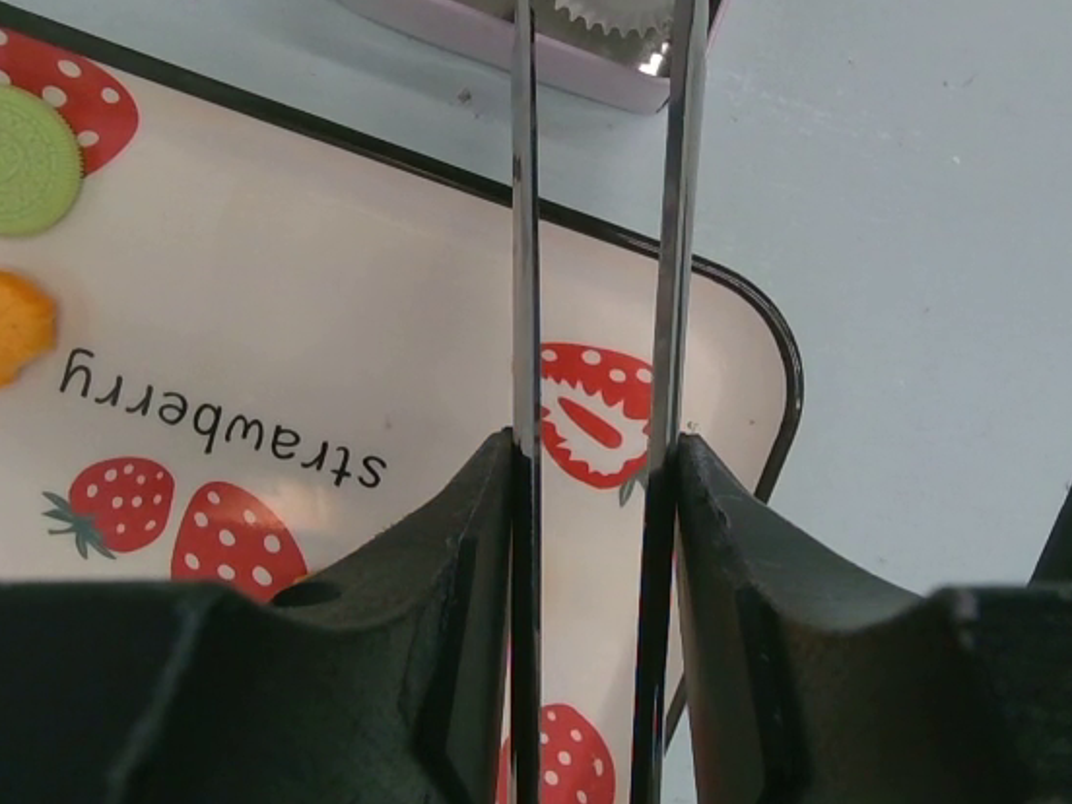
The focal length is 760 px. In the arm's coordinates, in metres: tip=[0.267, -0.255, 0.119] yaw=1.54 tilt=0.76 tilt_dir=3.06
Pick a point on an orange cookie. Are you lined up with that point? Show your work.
Orange cookie: pixel (14, 309)
Going straight down, the gripper lands at: (585, 379)
Offset right in the image ~ -0.172 m
Offset up in the image ~ 0.026 m
Image right, in the arm's axes = (cos(yaw), sin(yaw)) = (cos(1.54), sin(1.54)) = (0.031, 1.000)
Image up, in the arm's axes = (-sin(yaw), cos(yaw)) = (-1.000, 0.031)
Move = offset right * image right + offset up * image up = -0.172 * (0.031, 1.000) + 0.026 * (-1.000, 0.031) = (-0.031, -0.171) m
New position = tip + move = (0.267, -0.255) + (-0.031, -0.171) = (0.236, -0.426) m
Distance to move = sqrt((-0.031)**2 + (-0.171)**2) = 0.174 m
Lined up (within 0.02 m)? 0.174 >= 0.02, so no
